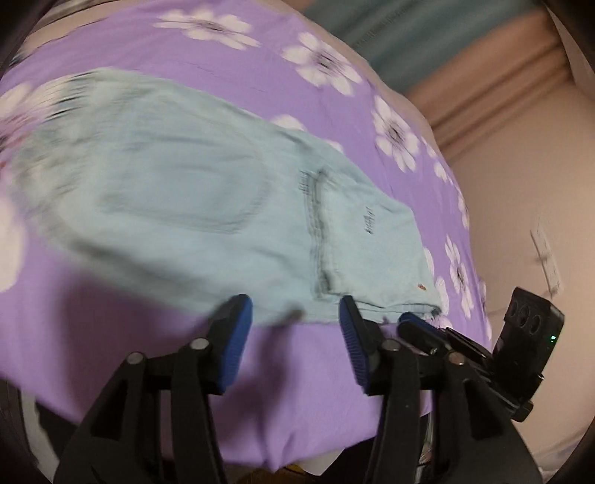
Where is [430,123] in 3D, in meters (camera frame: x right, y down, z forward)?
(0.931, -0.840, 1.255)

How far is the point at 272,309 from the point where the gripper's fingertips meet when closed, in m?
0.031

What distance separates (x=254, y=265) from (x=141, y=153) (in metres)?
0.113

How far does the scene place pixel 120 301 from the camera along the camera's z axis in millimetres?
95

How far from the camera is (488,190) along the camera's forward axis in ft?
3.747

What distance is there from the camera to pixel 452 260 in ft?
1.656

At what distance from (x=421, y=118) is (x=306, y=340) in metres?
1.437

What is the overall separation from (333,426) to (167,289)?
0.159 m

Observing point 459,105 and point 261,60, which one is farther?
point 459,105

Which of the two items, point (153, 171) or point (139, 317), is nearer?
point (139, 317)

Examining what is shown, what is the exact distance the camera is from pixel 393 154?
535 millimetres

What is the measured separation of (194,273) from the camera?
129 mm

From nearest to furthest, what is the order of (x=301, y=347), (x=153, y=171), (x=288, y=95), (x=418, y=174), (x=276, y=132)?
(x=153, y=171) → (x=301, y=347) → (x=276, y=132) → (x=288, y=95) → (x=418, y=174)

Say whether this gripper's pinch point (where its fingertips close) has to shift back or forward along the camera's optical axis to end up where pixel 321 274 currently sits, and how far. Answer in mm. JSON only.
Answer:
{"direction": "forward", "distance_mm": 61}

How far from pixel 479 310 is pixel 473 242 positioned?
0.896 meters

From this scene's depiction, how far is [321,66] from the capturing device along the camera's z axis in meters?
0.465

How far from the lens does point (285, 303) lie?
0.529 ft

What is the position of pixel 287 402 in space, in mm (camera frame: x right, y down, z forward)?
(-8, 109, 128)

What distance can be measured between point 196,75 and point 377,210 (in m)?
0.303

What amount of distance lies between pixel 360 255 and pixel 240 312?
0.159 meters

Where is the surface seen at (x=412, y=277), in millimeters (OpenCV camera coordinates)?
(160, 49, 293)

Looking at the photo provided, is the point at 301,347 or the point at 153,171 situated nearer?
the point at 153,171

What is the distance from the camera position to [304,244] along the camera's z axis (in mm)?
196

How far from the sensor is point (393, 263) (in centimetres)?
27.0

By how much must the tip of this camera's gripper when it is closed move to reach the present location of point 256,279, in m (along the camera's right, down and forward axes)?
(-0.029, -0.009, 0.025)

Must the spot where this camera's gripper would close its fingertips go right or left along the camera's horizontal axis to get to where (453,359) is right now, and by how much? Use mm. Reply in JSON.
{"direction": "right", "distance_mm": 60}

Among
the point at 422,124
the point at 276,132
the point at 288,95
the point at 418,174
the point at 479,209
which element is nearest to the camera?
the point at 276,132
